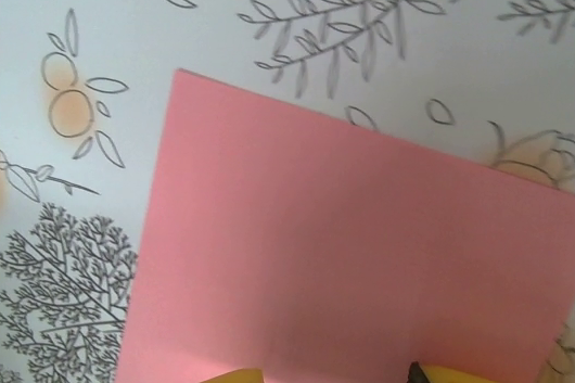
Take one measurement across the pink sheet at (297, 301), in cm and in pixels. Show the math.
Real span: about 9.5 cm
Edge pixels: (141, 252), (536, 377)
Span in pixels = sqrt((536 - 141)^2 + (377 - 252)^2) = 414 px
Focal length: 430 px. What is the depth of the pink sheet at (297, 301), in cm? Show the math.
Distance = focal length * real span / span in pixels = 430 * 9.5 / 414 = 9.9 cm
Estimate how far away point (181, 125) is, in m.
0.096
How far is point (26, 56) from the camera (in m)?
0.102
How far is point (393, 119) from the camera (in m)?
0.085
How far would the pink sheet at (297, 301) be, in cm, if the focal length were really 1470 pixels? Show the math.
Distance = focal length * real span / span in pixels = 1470 * 9.5 / 414 = 33.7 cm
